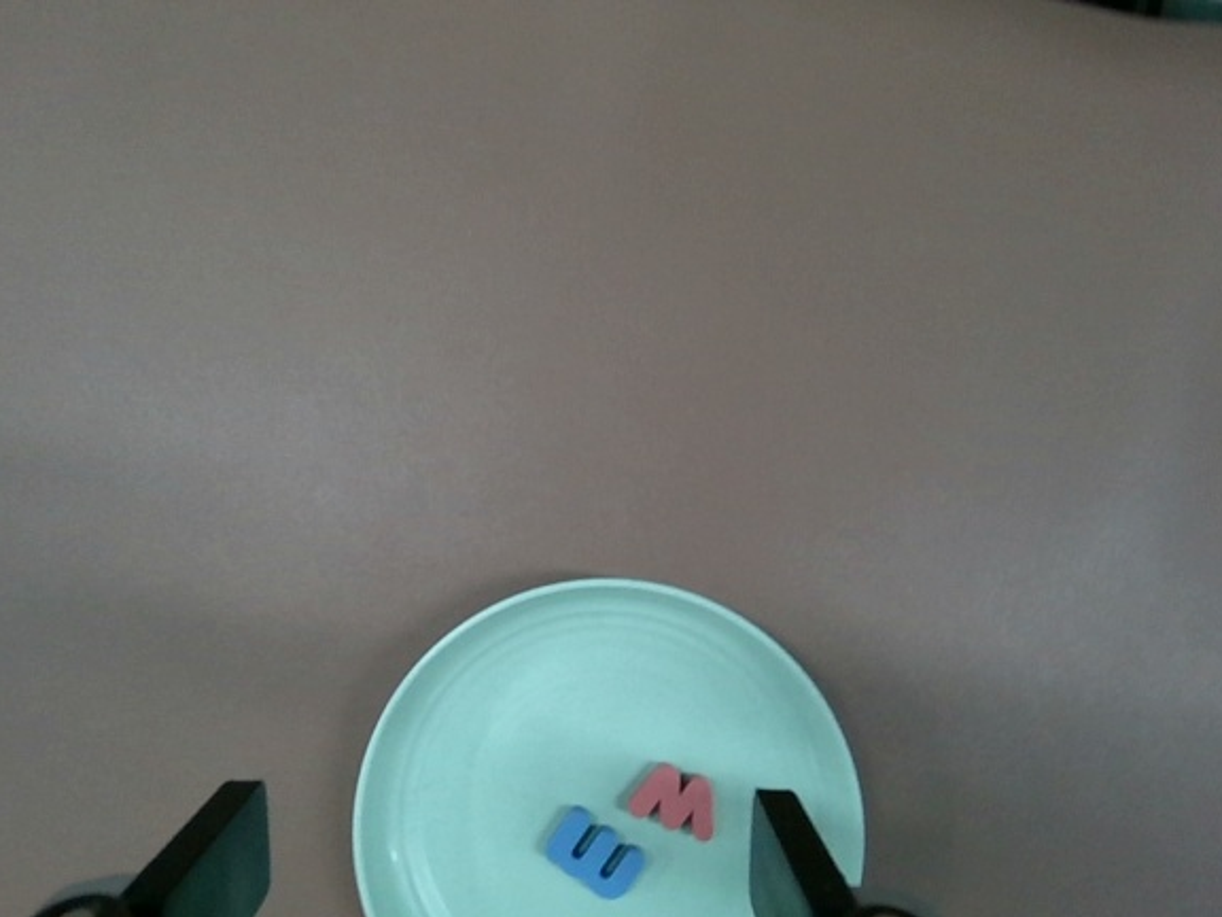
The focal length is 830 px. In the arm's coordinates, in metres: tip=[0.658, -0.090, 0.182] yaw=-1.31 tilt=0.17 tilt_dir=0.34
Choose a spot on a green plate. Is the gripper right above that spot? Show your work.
Green plate: at (548, 701)
Where the gripper would land: (545, 703)
Gap right in the picture ≈ 0.001 m
Gap up in the picture ≈ 0.001 m
Picture right, in the arm's axes = (cos(yaw), sin(yaw)) = (cos(-1.31), sin(-1.31)) = (0.258, -0.966)
Picture up, in the arm's axes = (-sin(yaw), cos(yaw)) = (0.966, 0.258)
Move = gap right × picture right + gap up × picture up = 0.001 × (0.258, -0.966) + 0.001 × (0.966, 0.258) = (0.001, -0.001) m
Goal = tip + move = (0.658, -0.090) + (0.001, -0.001) = (0.659, -0.091) m
Distance to move = √(0.001² + (-0.001)²) = 0.001 m
Lined up (within 0.02 m)? 0.001 < 0.02, so yes
